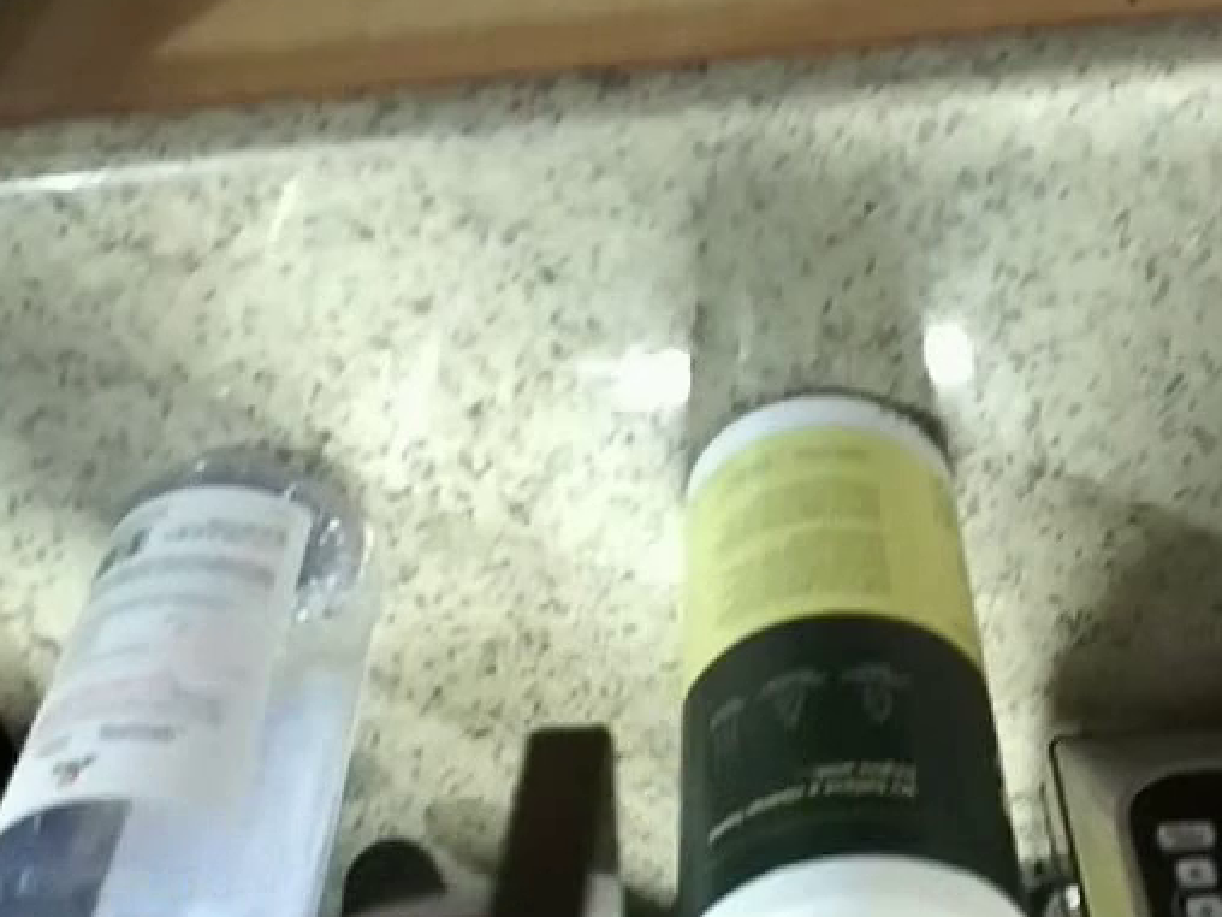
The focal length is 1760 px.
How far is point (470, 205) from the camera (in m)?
0.478
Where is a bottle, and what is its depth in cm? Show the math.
Location: (150, 867)
Edges: (22, 756), (328, 858)
Apparent size = √((328 − 22)² + (858 − 756)²) = 323 px
Physical size ≈ 7.8 cm
Distance from the camera = focal length × physical size / apparent size = 1760 × 7.8 / 323 = 42.5 cm
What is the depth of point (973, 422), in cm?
53.4
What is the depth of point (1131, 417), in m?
0.535
